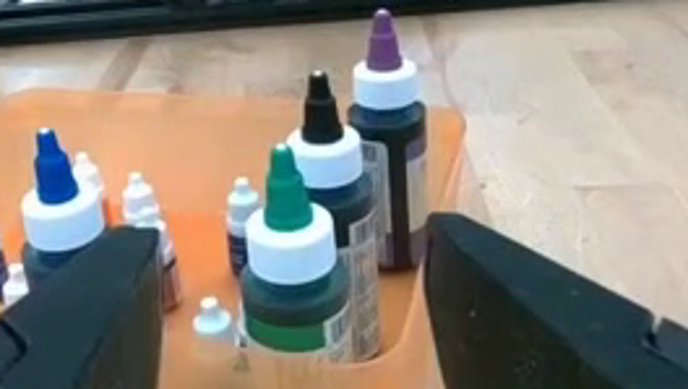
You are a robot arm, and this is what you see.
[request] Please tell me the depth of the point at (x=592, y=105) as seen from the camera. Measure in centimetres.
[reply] 56.2 centimetres from the camera.
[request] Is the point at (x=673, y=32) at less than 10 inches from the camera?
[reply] no
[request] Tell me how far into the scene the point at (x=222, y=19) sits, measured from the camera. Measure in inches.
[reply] That's 29.0 inches.
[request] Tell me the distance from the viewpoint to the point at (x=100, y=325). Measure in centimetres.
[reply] 7.2 centimetres, roughly.
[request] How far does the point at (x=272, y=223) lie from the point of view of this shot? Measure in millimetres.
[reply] About 267 millimetres from the camera.
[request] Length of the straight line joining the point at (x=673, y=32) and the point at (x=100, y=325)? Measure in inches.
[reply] My estimate is 26.2 inches.
